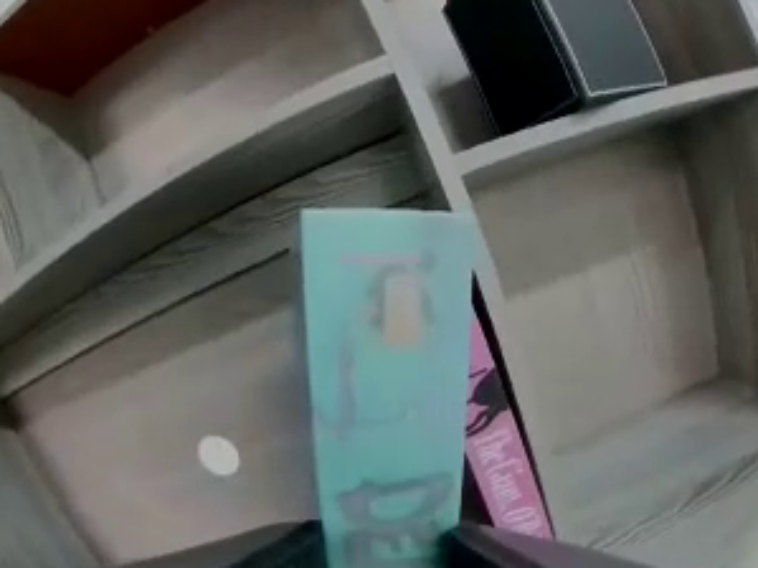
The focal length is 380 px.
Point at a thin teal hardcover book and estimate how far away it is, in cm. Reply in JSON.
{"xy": [386, 409], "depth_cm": 8.7}
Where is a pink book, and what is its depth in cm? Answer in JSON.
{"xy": [508, 460], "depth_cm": 19.5}
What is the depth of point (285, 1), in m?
0.281
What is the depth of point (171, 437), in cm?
38.6
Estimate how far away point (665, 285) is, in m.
0.325
